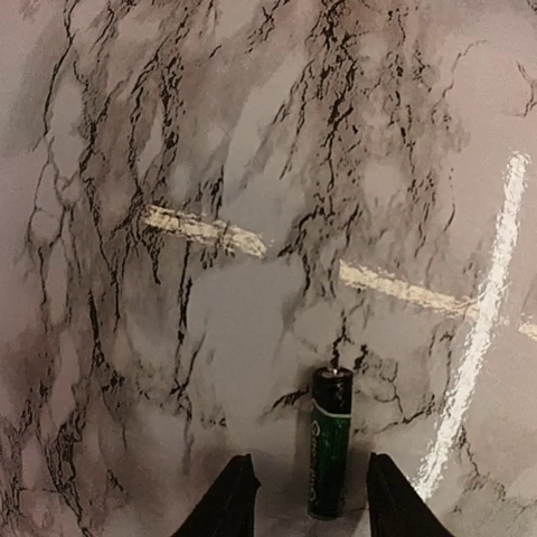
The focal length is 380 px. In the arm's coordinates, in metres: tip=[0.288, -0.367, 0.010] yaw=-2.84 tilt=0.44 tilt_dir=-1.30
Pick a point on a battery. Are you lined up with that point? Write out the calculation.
Battery: pixel (330, 380)
Where the gripper would land: (310, 472)
Gap right in the image ≈ 0.005 m
Gap up in the image ≈ 0.028 m
Image right, in the arm's axes = (cos(yaw), sin(yaw)) = (cos(-2.84), sin(-2.84)) = (-0.955, -0.297)
Image up, in the arm's axes = (-sin(yaw), cos(yaw)) = (0.297, -0.955)
Move = gap right * image right + gap up * image up = 0.005 * (-0.955, -0.297) + 0.028 * (0.297, -0.955) = (0.004, -0.028) m
New position = tip + move = (0.288, -0.367) + (0.004, -0.028) = (0.292, -0.395) m
Distance to move = sqrt(0.004^2 + (-0.028)^2) = 0.028 m
Lined up (within 0.02 m)? 0.028 >= 0.02, so no
